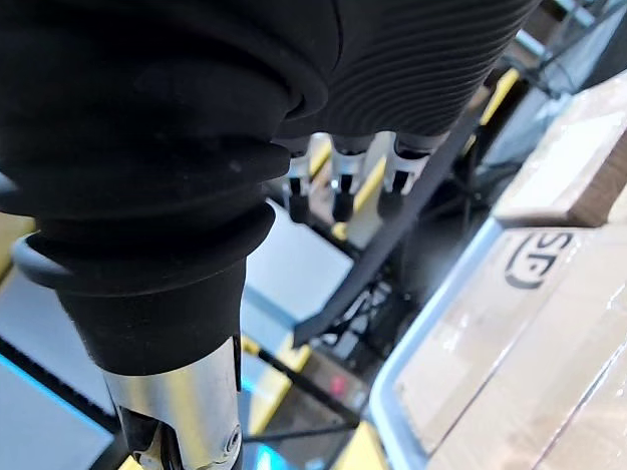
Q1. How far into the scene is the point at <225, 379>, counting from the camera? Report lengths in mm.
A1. ~82 mm

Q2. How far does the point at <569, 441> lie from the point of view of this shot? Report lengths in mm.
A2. ~154 mm

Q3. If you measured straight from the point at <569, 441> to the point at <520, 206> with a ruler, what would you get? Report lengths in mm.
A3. ~244 mm

